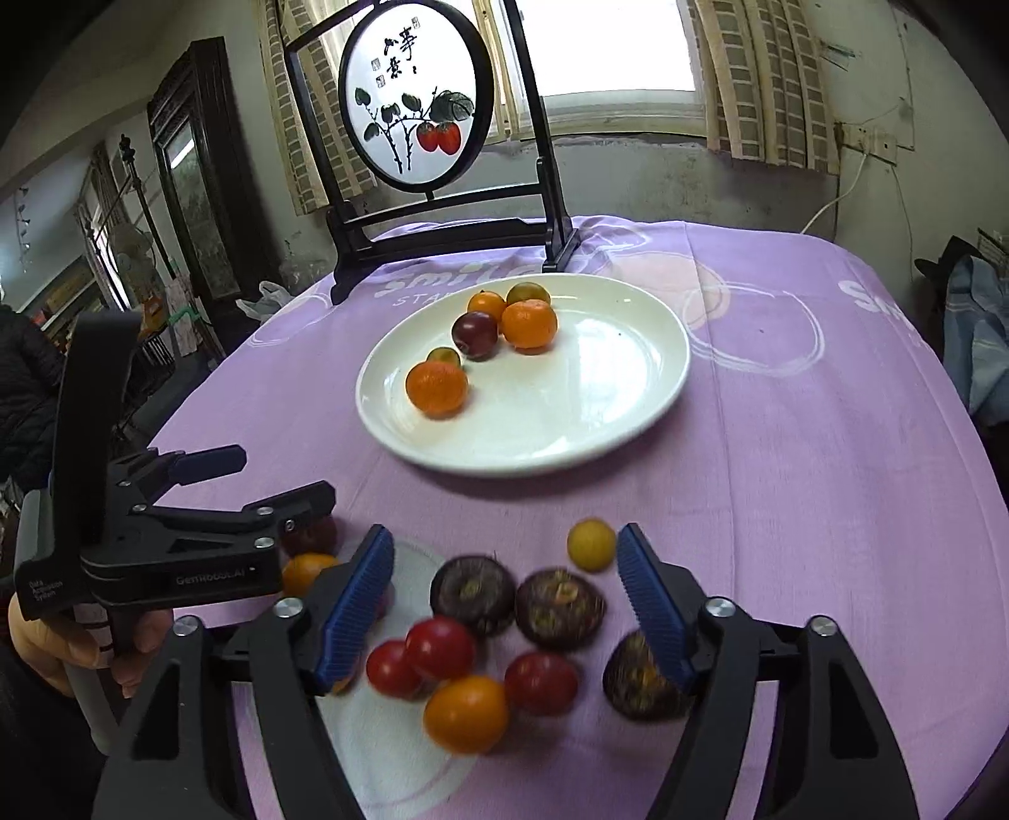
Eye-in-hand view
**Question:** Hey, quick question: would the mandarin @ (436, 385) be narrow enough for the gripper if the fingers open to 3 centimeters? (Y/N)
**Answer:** N

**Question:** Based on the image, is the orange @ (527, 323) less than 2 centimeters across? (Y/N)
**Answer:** N

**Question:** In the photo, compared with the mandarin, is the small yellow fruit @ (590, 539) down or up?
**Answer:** down

